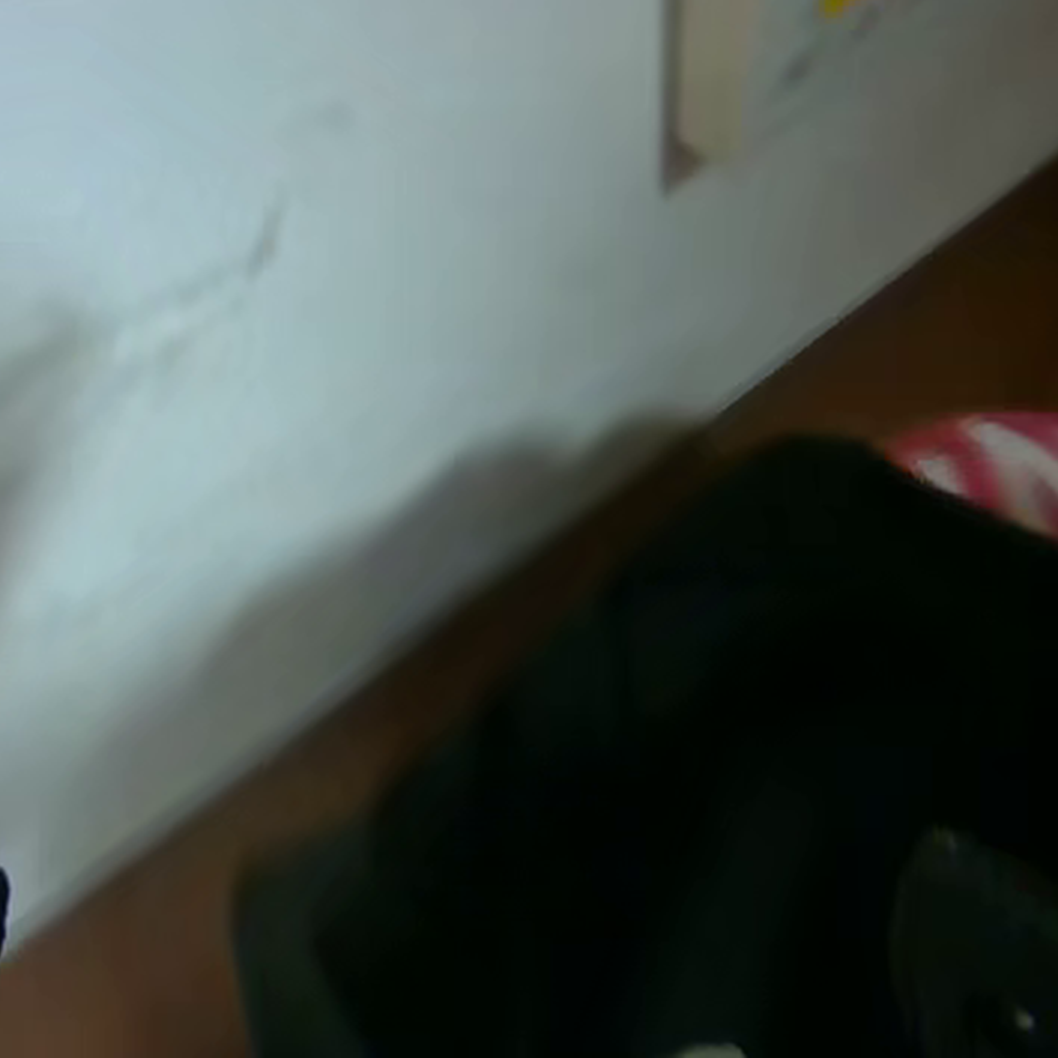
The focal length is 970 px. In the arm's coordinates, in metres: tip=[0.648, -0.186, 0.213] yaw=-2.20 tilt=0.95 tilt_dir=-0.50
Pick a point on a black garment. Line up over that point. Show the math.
Black garment: pixel (856, 670)
Going straight down, the gripper lands at: (571, 994)
Offset right in the picture ≈ 0.061 m
Offset up in the picture ≈ 0.046 m
Picture right, in the arm's axes = (cos(yaw), sin(yaw)) = (cos(-2.20), sin(-2.20)) = (-0.589, -0.808)
Picture up, in the arm's axes = (-sin(yaw), cos(yaw)) = (0.808, -0.589)
Move = offset right × picture right + offset up × picture up = 0.061 × (-0.589, -0.808) + 0.046 × (0.808, -0.589) = (0.001, -0.076) m
Goal = tip + move = (0.648, -0.186) + (0.001, -0.076) = (0.649, -0.262) m
Length of the move = √(0.001² + (-0.076)²) = 0.076 m
Lined up before moving (within 0.02 m)? 0.076 ≥ 0.02, so no
